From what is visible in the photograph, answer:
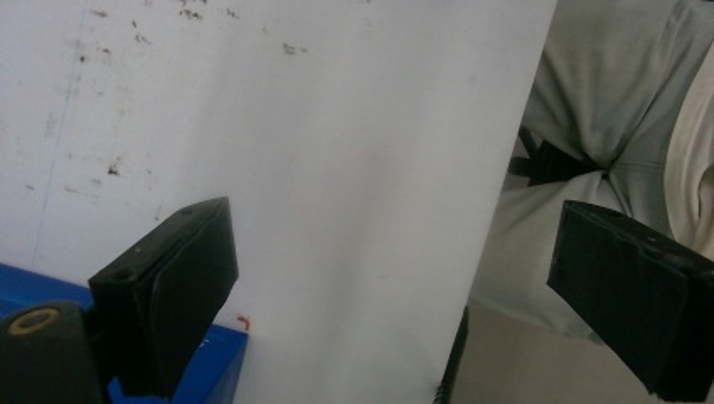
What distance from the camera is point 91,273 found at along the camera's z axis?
0.250m

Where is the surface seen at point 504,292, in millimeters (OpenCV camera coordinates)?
(157, 96, 391)

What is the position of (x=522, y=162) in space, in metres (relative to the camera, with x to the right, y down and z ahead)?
(0.250, -0.061, 0.553)

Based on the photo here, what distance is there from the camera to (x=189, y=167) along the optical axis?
0.805 feet

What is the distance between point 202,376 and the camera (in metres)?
0.201

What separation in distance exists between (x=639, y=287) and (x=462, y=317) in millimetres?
201

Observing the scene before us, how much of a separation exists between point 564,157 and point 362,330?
0.369m

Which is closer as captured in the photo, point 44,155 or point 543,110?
point 44,155

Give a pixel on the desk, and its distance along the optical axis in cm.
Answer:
[337, 169], 24.6 cm

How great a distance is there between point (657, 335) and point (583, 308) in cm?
1.9

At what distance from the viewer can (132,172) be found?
245mm

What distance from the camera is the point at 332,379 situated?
25.7cm

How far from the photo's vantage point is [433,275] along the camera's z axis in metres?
0.252

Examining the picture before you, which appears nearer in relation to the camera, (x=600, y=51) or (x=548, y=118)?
(x=600, y=51)

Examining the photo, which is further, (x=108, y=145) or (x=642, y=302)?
(x=108, y=145)

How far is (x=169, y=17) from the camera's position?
0.238 m

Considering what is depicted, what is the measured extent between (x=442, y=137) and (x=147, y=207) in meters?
0.205

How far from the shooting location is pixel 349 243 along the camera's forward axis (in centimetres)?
25.0
